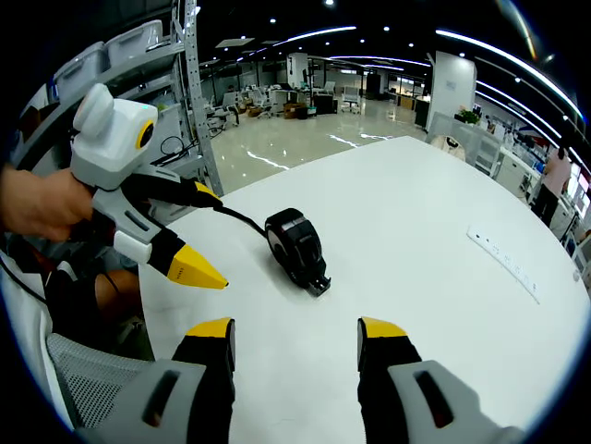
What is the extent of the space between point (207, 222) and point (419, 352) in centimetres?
42.2

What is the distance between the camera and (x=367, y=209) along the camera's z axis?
37.5cm

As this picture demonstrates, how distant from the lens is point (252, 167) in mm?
2383

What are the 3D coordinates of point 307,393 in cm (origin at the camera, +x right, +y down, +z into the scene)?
(0.9, 17.8, 15.5)

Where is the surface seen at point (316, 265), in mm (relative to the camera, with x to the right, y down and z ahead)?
(21, 46, 240)

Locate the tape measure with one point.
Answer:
(297, 248)

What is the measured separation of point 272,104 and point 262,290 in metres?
5.19

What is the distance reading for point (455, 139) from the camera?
3.324 feet

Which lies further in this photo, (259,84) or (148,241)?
(259,84)

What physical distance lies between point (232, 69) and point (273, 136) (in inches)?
135.37

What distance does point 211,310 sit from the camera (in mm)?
231

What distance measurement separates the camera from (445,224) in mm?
336

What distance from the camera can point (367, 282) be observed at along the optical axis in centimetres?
25.6

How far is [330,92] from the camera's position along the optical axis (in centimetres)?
437.3

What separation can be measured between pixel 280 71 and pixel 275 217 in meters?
6.65

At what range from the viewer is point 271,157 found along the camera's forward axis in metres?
2.58

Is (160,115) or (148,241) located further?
(160,115)

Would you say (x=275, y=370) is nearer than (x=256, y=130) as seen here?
Yes
